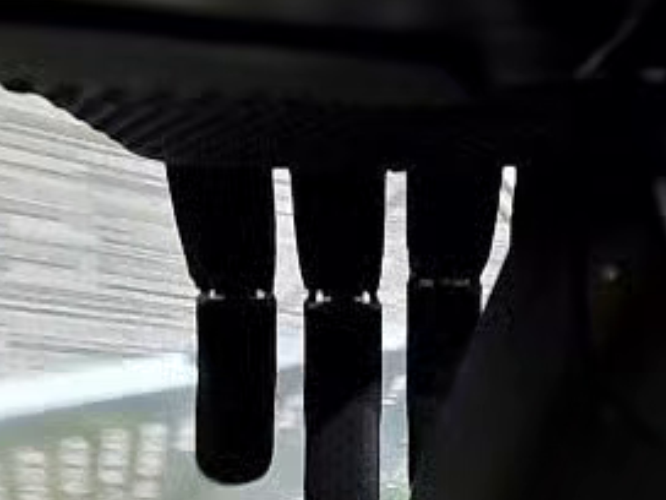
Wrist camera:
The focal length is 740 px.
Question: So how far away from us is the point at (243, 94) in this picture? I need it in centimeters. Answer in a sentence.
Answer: That's 6.8 centimeters.

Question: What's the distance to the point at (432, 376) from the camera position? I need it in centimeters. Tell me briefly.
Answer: Close to 14.4 centimeters.

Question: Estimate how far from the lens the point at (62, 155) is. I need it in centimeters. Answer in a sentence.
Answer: Its depth is about 137.6 centimeters.

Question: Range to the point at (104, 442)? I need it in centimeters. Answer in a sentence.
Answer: I'd say 28.2 centimeters.

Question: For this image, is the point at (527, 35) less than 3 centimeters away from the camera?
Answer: No

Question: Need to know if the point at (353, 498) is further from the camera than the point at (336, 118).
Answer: Yes

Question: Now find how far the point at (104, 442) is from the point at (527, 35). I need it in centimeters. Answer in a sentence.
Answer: That's roughly 26.4 centimeters.

